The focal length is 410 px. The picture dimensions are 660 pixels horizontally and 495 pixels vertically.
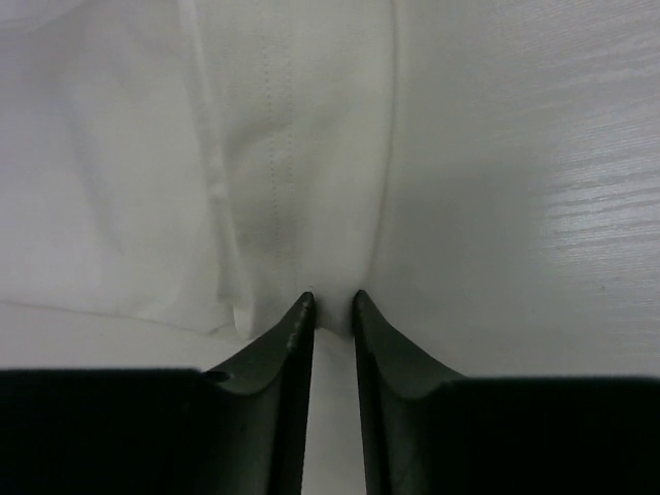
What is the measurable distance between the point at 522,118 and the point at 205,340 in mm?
159

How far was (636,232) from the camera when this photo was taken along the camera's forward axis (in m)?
0.11

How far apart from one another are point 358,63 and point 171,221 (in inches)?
4.03

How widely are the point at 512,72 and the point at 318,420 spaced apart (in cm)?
15.3

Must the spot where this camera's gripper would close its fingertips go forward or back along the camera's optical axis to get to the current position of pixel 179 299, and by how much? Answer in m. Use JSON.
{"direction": "forward", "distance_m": 0.037}

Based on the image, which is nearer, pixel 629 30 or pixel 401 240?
pixel 629 30

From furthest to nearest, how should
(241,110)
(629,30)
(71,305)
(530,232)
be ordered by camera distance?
(71,305) > (241,110) > (530,232) > (629,30)

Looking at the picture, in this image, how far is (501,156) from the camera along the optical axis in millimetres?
117

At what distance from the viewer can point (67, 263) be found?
21.2 cm

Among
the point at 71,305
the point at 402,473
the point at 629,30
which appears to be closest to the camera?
the point at 402,473

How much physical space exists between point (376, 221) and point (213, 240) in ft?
0.23

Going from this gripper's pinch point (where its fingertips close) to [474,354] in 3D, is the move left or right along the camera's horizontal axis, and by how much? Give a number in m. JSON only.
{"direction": "right", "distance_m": 0.050}

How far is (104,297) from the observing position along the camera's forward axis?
21.0 cm

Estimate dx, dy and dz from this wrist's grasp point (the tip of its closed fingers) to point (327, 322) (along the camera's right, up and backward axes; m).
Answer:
(-0.002, -0.010, -0.009)

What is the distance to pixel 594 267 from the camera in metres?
0.12

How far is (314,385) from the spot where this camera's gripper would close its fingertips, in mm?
47

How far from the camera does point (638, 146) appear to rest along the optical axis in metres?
0.10

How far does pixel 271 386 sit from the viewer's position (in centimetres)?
6.7

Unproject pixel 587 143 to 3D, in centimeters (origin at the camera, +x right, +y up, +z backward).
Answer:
(6.8, 2.9, -10.8)

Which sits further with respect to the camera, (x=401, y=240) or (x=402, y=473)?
(x=401, y=240)

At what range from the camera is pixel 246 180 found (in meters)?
0.15

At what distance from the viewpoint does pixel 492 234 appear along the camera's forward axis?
12.5 centimetres

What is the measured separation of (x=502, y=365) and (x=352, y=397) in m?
0.06

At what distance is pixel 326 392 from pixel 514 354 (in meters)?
0.08

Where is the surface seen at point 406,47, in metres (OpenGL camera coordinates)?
(0.021, 0.059, -0.117)

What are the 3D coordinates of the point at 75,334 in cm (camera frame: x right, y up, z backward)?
(-15.1, -5.0, -23.2)

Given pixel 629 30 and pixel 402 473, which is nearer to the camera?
pixel 402 473
